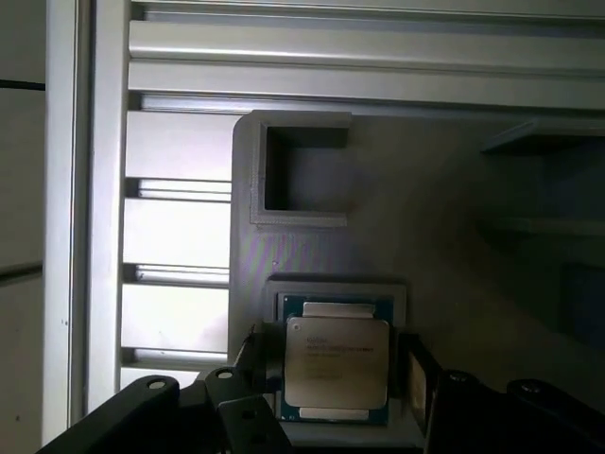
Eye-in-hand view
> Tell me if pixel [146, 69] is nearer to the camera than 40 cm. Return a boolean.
true
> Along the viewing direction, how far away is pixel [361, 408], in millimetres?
157 mm
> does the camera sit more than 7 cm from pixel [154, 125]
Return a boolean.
true
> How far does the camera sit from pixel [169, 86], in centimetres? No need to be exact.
17 cm
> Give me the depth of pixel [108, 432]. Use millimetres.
77 mm
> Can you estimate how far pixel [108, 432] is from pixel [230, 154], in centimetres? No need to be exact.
12 cm
